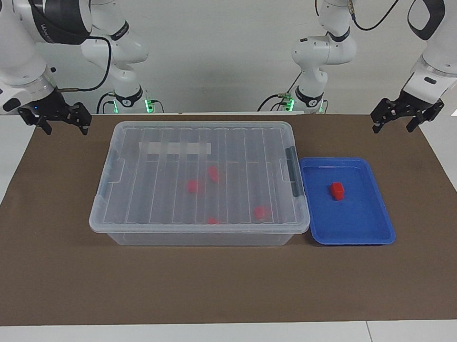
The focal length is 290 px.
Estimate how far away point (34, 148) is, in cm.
111.7
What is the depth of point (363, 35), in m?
1.649
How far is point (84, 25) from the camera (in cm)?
55.3
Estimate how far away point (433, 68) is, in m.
0.567
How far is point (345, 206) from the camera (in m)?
0.993
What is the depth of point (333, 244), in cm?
90.2
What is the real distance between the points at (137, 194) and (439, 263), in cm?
92.9
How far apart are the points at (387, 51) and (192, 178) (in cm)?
157.3
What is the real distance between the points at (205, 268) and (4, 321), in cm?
54.9
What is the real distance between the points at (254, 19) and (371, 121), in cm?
81.2
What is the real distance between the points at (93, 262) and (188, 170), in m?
0.399
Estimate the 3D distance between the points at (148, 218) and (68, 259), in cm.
32.4
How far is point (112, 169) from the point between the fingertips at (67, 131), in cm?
16.1
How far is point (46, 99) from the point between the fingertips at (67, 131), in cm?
16.4
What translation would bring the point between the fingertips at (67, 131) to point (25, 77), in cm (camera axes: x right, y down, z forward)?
3.7, -7.1, -22.0
